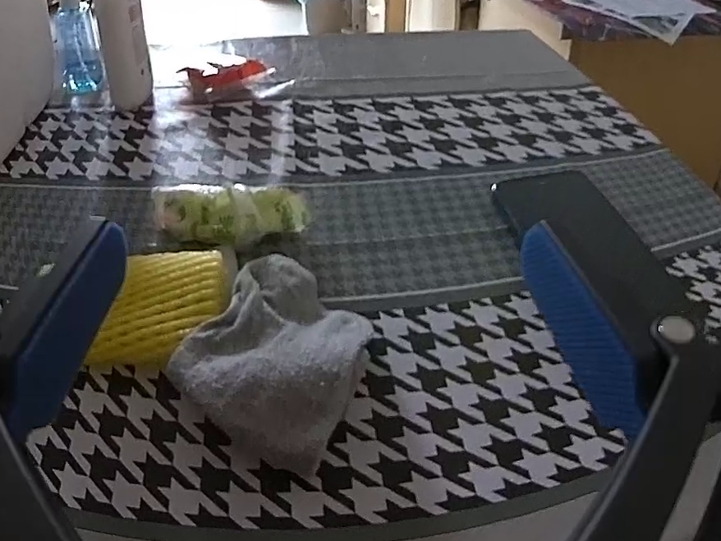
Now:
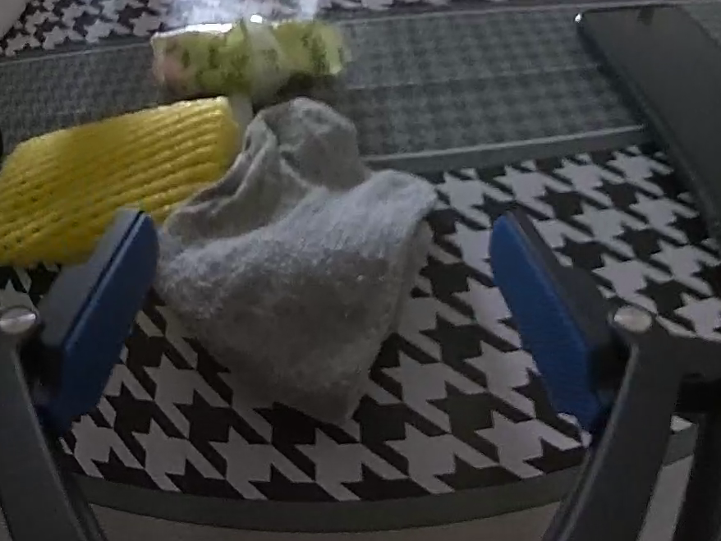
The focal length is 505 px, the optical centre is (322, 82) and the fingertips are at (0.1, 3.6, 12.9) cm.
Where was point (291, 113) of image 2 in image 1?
[269, 267]
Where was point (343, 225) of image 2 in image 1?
[310, 349]
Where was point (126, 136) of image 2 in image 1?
[142, 275]
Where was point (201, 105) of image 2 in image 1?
[201, 257]
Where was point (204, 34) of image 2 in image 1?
[198, 194]
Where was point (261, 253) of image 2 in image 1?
[256, 366]
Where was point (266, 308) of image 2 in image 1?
[261, 402]
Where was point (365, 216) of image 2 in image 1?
[324, 343]
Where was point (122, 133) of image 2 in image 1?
[138, 272]
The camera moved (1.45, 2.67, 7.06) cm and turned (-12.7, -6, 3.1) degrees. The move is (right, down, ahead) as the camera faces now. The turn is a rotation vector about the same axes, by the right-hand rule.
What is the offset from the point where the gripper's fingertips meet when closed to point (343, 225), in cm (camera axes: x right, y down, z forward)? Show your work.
Match in image 1: (310, 349)
Lens distortion: noticeable, but triangulation still works here
Corrected for the turn = (310, 349) rotated by (12.7, 6, -3.1) degrees = (372, 219)
Parallax in x = 372 - 343 = 29 px
Pixels from centre = 372 - 322 = 50 px
Depth = (focal length × move right - pixels from centre × move ahead) / parallax = (505 × 1.45 - 50 × 7.06) / 29 = (732.25 - 353) / 29 = 379.25 / 29 = 13.1 cm
Right of the camera = (x - centre x) × depth / focal length = (343 - 322) × 13.1 / 505 = 0.5 cm
Down from the camera = (y - centre y) × depth / focal length = (225 - 82) × 13.1 / 505 = 3.7 cm
Offset = (right, down, depth) - fingertips = (0.5, 3.7, 13.1) - (0.1, 3.6, 12.9) = (0.4, 0.1, 0.2) cm
Between the fingers? yes
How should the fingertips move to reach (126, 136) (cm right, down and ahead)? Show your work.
Match in image 1: (142, 275)
Lens distortion: too large to triangulate
Depth ≈ 18.5 cm
Right of the camera ≈ -7.6 cm
Down from the camera ≈ 2.1 cm
Offset = (right, down, depth) - fingertips = (-7.6, 2.1, 18.5) - (0.1, 3.6, 12.9) = (-7.7, -1.5, 5.6) cm
Between the fingers? no
